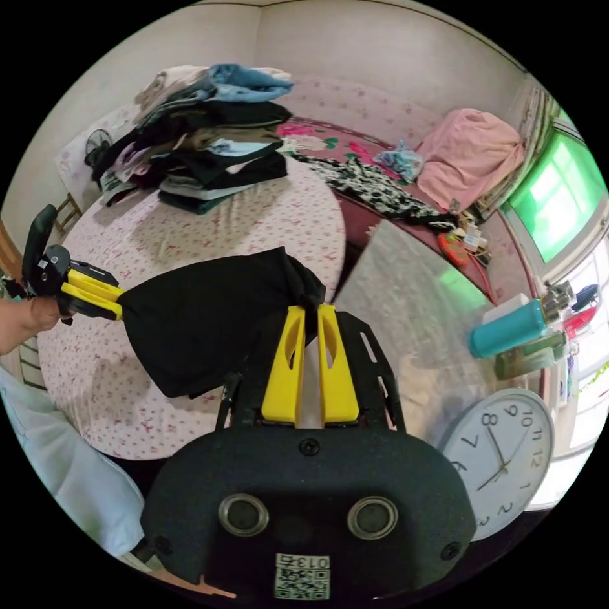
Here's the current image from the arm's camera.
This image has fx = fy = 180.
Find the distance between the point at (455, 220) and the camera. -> 23.6 inches.
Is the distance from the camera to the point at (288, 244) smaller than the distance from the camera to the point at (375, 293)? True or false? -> False.
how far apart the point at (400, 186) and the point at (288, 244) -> 36.6 inches.
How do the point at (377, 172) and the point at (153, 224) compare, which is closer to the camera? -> The point at (153, 224).
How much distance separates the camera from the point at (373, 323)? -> 12.4 inches.
